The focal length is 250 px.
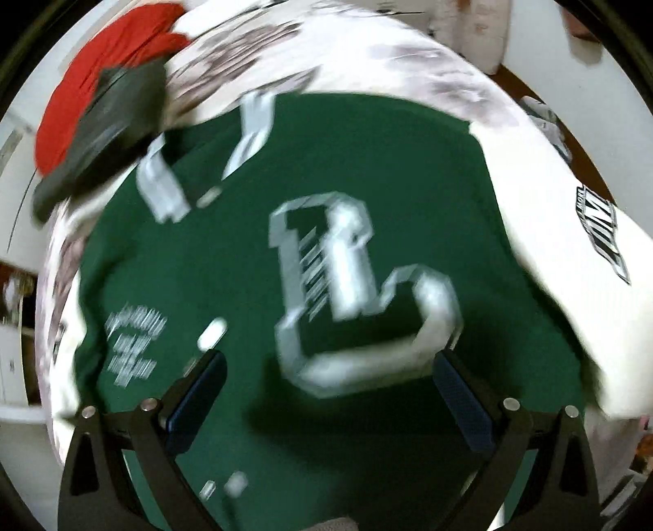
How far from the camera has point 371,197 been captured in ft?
0.55

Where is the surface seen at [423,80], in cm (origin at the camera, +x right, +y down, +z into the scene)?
(11.8, -23.6, 22.7)

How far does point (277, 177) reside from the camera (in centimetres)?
18.9

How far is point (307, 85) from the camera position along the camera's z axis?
0.879ft

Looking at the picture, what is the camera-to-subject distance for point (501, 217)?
155mm

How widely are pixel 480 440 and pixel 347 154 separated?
0.20 metres

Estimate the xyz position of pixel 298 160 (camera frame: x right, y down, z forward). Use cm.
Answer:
(-2.2, -9.1, 19.1)

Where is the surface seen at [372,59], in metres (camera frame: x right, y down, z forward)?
(0.065, -0.308, 0.264)

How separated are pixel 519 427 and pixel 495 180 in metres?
0.19

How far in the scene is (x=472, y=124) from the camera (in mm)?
190

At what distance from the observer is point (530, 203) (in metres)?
0.15

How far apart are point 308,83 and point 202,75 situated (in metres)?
0.32

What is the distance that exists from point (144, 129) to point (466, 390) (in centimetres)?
46.0

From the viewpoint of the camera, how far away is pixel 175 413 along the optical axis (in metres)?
0.07

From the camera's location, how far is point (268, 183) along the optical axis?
0.618ft

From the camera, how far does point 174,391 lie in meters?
0.08
